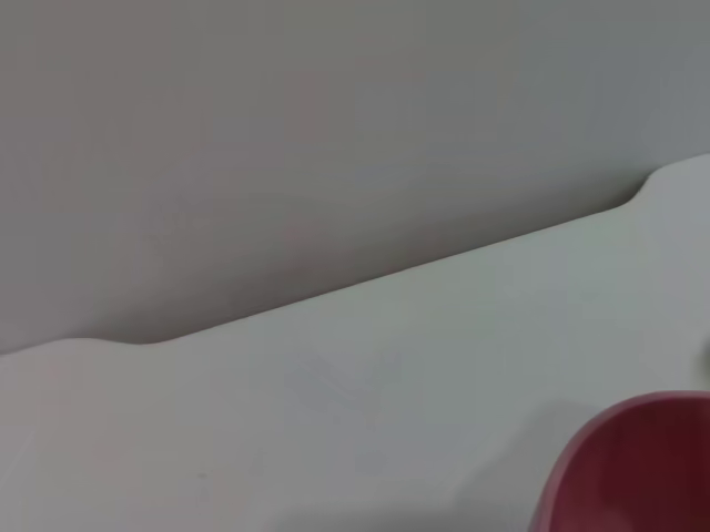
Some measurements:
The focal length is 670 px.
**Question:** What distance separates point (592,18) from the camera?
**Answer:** 14.3 inches

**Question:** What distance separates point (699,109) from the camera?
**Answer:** 17.7 inches

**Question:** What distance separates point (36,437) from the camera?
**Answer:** 13.4 inches

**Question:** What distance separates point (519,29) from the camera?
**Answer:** 13.8 inches

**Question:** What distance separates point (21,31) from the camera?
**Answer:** 10.4 inches

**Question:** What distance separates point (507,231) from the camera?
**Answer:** 18.2 inches

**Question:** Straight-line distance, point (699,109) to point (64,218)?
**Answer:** 15.6 inches

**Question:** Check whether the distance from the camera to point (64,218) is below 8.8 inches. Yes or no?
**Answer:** No

